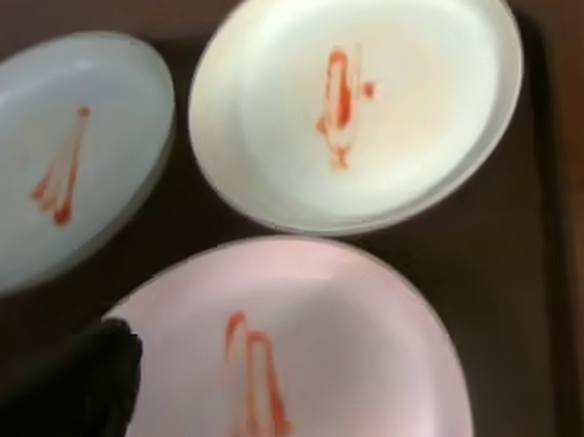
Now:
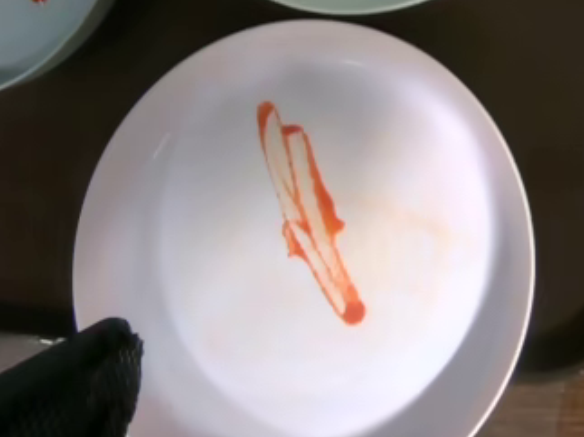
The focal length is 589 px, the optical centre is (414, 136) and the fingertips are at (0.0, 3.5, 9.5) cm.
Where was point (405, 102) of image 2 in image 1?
[366, 308]
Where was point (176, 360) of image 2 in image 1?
out of view
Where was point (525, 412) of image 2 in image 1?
out of view
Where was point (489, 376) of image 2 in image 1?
out of view
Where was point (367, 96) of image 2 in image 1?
[332, 305]
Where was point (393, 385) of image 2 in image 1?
out of view
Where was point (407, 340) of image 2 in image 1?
out of view
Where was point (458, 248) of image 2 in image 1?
out of view
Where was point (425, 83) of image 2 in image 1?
[383, 289]
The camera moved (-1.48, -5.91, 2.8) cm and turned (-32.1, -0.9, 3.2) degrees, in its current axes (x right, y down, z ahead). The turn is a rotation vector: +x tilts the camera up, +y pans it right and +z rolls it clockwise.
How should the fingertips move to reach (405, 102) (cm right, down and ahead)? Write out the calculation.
In image 1: (366, 308)
Lens distortion: small
With the camera's turn undone = (366, 308) rotated by (32.1, 0.9, -3.2) degrees = (376, -29)
Shift in y = -29 - 102 = -131 px
Pixels from centre = -29 - 136 = -165 px
Depth = (focal length · move down - pixels from centre · move ahead) / shift = (589 · (-5.91) - (-165) · 2.8) / (-131) = (-3480.99 - (-462)) / (-131) = -3018.99 / (-131) = 23.0 cm
Right of the camera = (x - centre x) · depth / focal length = (405 - 414) · 23.0 / 589 = -0.4 cm
Down from the camera = (y - centre y) · depth / focal length = (102 - 136) · 23.0 / 589 = -1.3 cm
From the fingertips = (right, down, depth) - fingertips = (-0.4, -1.3, 23.0) - (0.0, 3.5, 9.5) = (-0.4, -4.8, 13.5) cm
Between the fingers? no
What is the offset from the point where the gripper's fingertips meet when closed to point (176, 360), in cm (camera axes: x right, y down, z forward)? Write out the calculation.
In image 1: out of view, so can't triangulate
Depth ≈ 25.0 cm
Right of the camera = (x - centre x) · depth / focal length = (176 - 414) · 25.0 / 589 = -10.1 cm
Down from the camera = (y - centre y) · depth / focal length = (360 - 136) · 25.0 / 589 = 9.5 cm
From the fingertips = (right, down, depth) - fingertips = (-10.1, 9.5, 25.0) - (0.0, 3.5, 9.5) = (-10.1, 6.0, 15.5) cm
Between the fingers? no
